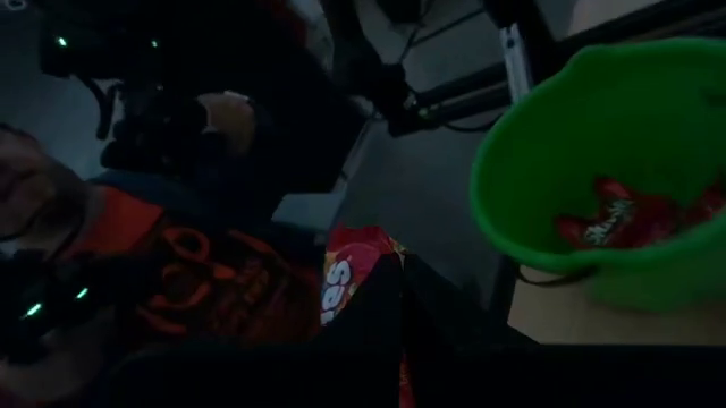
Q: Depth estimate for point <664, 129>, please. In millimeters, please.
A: Approx. 256 millimetres
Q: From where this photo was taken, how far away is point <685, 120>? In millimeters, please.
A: Approx. 240 millimetres
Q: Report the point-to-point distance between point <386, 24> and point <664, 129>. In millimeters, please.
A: Approx. 3434 millimetres
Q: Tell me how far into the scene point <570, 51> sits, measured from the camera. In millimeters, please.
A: Approx. 449 millimetres
